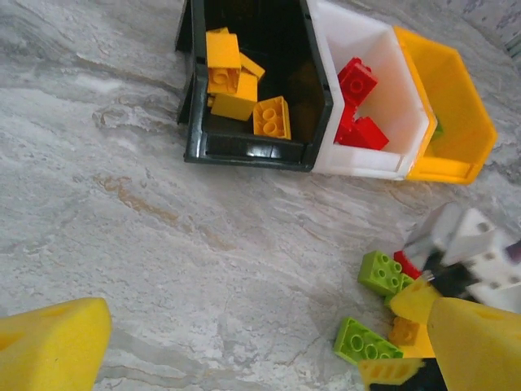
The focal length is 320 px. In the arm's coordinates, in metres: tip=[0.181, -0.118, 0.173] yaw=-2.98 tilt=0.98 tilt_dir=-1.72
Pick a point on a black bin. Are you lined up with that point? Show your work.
Black bin: pixel (244, 151)
Spot straight below the gripper: (174, 339)
Gap right in the picture ≈ 0.033 m
Gap up in the picture ≈ 0.146 m
Picture right, in the arm's axes = (cos(yaw), sin(yaw)) = (cos(-2.98), sin(-2.98)) = (-0.987, -0.161)
Picture up, in the arm's axes = (-sin(yaw), cos(yaw)) = (0.161, -0.987)
Move = gap right × picture right + gap up × picture up = 0.033 × (-0.987, -0.161) + 0.146 × (0.161, -0.987) = (-0.009, -0.149) m
Target = tip + move = (0.181, -0.118) + (-0.009, -0.149) = (0.172, -0.267) m
Length of the move = √((-0.009)² + (-0.149)²) = 0.149 m
Lined up (within 0.02 m)? 0.149 ≥ 0.02, so no
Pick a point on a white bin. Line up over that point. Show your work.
White bin: pixel (366, 163)
Spot straight below the gripper: (174, 339)
Gap right in the picture ≈ 0.164 m
Gap up in the picture ≈ 0.167 m
Picture right, in the arm's axes = (cos(yaw), sin(yaw)) = (cos(-2.98), sin(-2.98)) = (-0.987, -0.161)
Picture up, in the arm's axes = (-sin(yaw), cos(yaw)) = (0.161, -0.987)
Move = gap right × picture right + gap up × picture up = 0.164 × (-0.987, -0.161) + 0.167 × (0.161, -0.987) = (-0.135, -0.191) m
Target = tip + move = (0.181, -0.118) + (-0.135, -0.191) = (0.046, -0.309) m
Length of the move = √((-0.135)² + (-0.191)²) = 0.234 m
Lined up before moving (within 0.02 m)? 0.234 ≥ 0.02, so no
